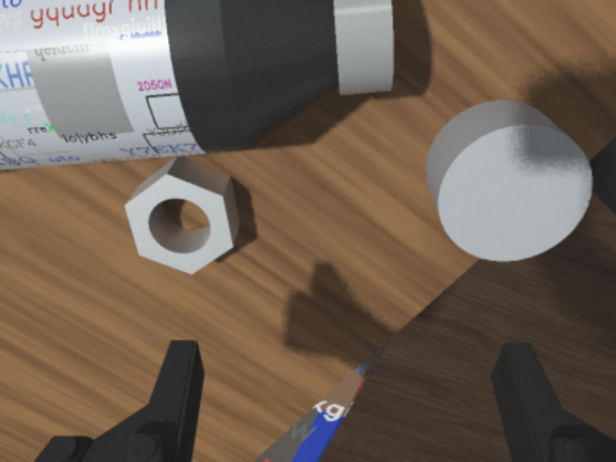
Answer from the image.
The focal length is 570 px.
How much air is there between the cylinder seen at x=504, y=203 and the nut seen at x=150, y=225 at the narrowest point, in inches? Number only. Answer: 2.6
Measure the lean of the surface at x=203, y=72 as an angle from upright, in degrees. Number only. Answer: 90
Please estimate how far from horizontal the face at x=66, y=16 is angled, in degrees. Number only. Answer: 30
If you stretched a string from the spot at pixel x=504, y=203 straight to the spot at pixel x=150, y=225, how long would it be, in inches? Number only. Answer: 4.4
